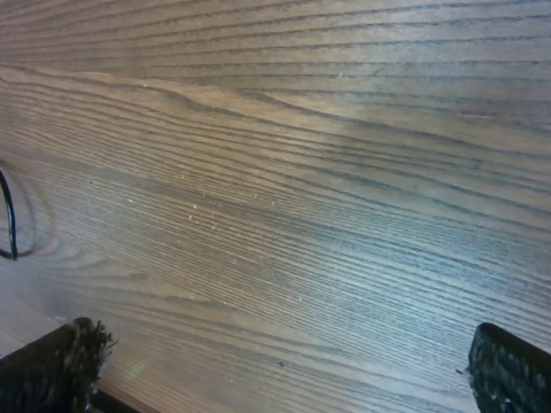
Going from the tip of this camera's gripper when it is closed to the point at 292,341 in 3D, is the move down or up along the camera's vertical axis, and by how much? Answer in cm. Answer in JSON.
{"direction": "down", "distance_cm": 6.4}

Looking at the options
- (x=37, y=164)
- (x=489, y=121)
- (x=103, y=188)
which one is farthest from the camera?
(x=37, y=164)

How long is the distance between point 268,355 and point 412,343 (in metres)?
0.116

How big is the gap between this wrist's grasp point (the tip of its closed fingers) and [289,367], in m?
0.208

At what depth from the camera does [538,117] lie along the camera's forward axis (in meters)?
0.153

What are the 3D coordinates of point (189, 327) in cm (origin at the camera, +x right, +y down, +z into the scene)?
(-7.3, 10.4, 32.4)

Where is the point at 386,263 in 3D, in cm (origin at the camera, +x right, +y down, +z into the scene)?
(6.4, 3.3, 21.3)

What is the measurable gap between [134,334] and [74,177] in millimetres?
161

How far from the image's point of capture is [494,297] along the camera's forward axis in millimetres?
190

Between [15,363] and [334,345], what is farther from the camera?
[334,345]

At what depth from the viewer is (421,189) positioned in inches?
7.41

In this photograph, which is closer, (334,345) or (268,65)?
(268,65)

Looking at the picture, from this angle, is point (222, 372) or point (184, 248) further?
point (222, 372)

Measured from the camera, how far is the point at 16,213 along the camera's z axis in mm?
394

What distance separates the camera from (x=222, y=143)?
9.37 inches

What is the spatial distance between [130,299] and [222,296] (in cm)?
11.4

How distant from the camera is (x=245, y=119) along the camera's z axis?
22.4 cm

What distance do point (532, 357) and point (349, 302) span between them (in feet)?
0.543

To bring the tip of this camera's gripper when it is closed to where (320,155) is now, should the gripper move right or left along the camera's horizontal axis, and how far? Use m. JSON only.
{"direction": "right", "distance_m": 0.022}

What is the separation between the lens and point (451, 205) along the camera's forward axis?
0.603ft

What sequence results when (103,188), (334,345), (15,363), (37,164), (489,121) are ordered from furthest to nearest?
(37,164)
(103,188)
(334,345)
(489,121)
(15,363)

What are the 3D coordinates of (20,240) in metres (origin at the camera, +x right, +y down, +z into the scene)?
(-0.275, 0.036, 0.411)

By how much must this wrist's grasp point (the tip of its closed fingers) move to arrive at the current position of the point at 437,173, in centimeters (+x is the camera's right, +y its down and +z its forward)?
(7.7, -5.1, 8.7)

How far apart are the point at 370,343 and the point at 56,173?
0.969 ft

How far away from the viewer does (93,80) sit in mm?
271

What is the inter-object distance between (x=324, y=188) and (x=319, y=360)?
5.20 inches

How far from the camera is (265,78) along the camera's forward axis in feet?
0.681
